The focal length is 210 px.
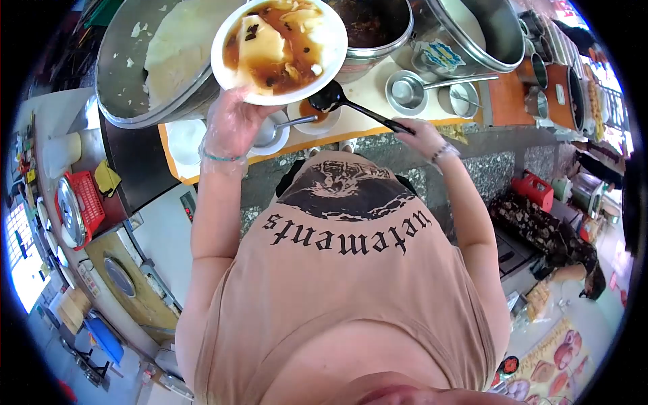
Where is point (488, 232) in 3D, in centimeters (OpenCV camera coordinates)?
(31.8, 5.1, 30.5)

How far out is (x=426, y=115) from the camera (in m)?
0.720

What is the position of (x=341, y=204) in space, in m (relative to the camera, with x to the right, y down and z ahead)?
(0.022, -0.002, 0.248)

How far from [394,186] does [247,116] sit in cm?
22.4

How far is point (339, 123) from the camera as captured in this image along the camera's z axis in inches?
25.98

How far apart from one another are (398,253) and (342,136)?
0.593 meters

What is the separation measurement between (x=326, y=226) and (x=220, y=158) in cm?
16.5

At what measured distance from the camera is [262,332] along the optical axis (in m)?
0.148

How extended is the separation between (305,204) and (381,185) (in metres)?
0.107

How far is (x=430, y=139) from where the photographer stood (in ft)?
1.188

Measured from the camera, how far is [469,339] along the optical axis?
135 millimetres

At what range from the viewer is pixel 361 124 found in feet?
2.252

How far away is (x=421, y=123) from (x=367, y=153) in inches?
38.84

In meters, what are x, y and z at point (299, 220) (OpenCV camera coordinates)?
(-0.026, 0.016, 0.229)

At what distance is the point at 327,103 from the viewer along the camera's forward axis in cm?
48.8

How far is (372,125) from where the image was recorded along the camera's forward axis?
27.41 inches

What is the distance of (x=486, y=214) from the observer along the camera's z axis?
31.3cm

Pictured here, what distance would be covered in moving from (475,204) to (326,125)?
0.521 meters
